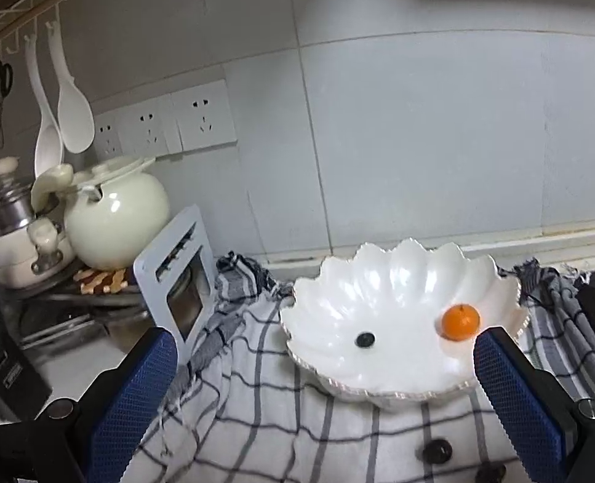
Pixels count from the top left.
### I'd like to know which is nearer the camera: the spot at (477, 327) or the spot at (122, 461).
spot at (122, 461)

### Between the spot at (146, 92) and the spot at (147, 299), what's the distance in cm? Number only.
30.2

### In the actual world, the spot at (566, 453) is how far from the spot at (122, 461) in cm? Number only.
10.1

### what depth is the spot at (146, 92) at
I need it in cm. Number only.
49.7

### depth from camera for the spot at (566, 453)
I need it in cm. Number only.
5.5

### What's the spatial distance between the spot at (231, 66) and the spot at (477, 327) in cm? Number only.
45.7

